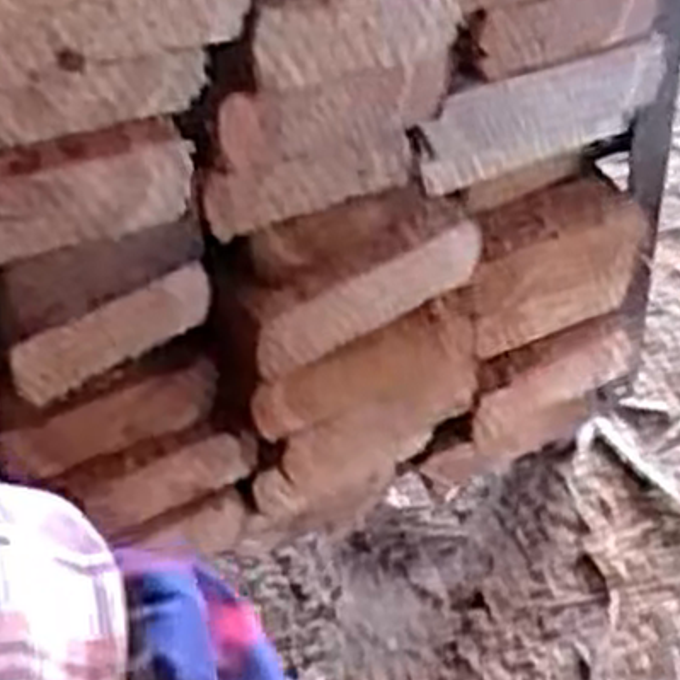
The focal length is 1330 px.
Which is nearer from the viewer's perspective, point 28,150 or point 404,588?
point 28,150

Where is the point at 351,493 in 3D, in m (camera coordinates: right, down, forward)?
(0.014, 0.153, 1.389)

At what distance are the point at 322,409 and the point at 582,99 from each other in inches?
14.31

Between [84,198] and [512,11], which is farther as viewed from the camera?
[512,11]

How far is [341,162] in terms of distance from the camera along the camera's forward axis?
107.0cm

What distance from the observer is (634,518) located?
1.652m

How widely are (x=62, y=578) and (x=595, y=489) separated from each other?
1409 mm

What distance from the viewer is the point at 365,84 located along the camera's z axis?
3.283 feet

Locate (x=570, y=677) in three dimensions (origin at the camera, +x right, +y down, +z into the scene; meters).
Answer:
(0.257, 0.372, 1.518)

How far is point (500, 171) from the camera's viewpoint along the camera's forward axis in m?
1.230

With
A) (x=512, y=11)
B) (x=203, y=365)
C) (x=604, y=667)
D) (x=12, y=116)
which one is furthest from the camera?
(x=604, y=667)

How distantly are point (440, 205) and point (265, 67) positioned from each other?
0.960 feet

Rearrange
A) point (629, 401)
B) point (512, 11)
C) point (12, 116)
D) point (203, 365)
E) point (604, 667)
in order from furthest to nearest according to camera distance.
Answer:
point (629, 401) > point (604, 667) > point (203, 365) > point (512, 11) > point (12, 116)

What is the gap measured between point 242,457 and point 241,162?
1.111ft

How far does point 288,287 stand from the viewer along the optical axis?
45.08 inches

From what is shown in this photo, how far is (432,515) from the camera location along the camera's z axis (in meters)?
1.673

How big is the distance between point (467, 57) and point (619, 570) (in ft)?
2.545

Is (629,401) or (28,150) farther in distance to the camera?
(629,401)

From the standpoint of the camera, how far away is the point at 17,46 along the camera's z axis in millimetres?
867

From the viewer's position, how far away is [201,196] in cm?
103.5

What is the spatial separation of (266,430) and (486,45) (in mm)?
403

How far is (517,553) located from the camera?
1.633 m

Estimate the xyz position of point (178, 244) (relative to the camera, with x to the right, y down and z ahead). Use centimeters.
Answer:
(-12.5, -7.5, 106.3)
